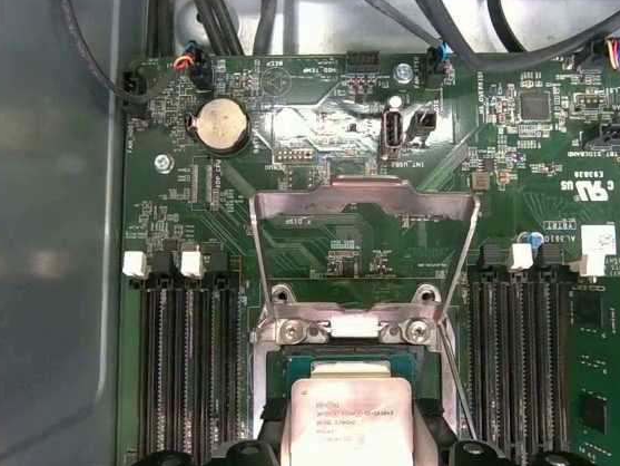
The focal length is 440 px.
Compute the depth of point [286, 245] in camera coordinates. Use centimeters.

17.1 centimeters

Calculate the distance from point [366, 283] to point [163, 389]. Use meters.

0.087 meters

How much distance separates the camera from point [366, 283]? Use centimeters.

16.8 centimeters

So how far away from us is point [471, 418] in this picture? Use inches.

6.3 inches

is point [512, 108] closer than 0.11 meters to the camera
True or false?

false

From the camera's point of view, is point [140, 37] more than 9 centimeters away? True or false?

true

